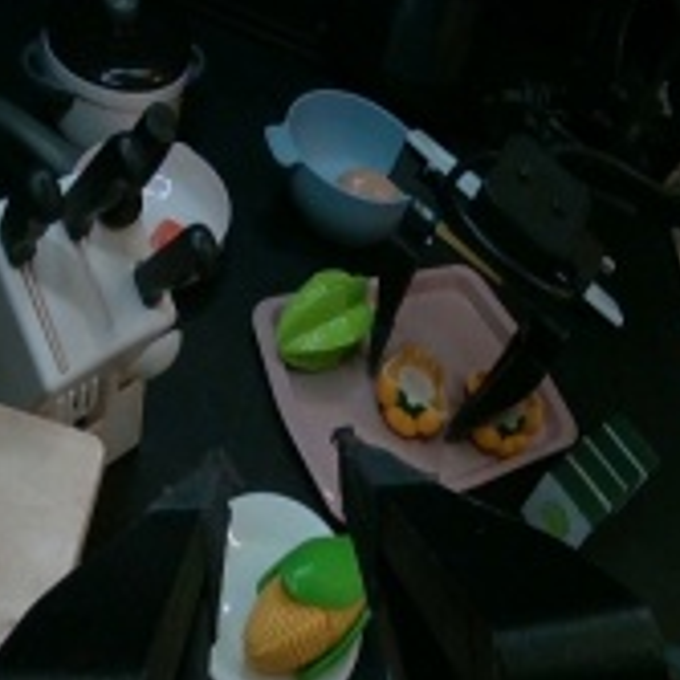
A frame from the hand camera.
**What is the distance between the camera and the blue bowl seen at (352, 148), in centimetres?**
55.6

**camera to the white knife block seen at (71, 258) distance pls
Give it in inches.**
10.1

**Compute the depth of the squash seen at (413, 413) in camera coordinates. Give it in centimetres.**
40.4

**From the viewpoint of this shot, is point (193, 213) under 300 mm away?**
No

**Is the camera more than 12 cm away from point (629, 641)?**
No

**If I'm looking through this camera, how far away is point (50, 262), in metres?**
0.252

